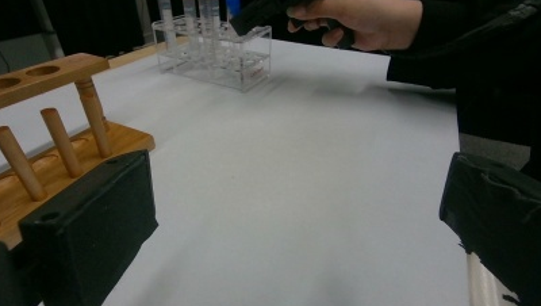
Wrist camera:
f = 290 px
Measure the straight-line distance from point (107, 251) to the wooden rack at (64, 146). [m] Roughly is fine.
0.19 metres.

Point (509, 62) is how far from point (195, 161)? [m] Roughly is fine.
0.37 metres.

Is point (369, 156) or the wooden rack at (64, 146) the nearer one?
The wooden rack at (64, 146).

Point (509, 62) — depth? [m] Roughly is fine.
0.33 metres.

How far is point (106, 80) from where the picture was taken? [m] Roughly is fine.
0.43 metres.

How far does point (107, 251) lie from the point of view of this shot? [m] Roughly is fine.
0.07 metres.

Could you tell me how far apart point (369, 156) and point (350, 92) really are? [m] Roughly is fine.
0.15 metres.

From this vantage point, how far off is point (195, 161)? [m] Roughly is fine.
0.28 metres.

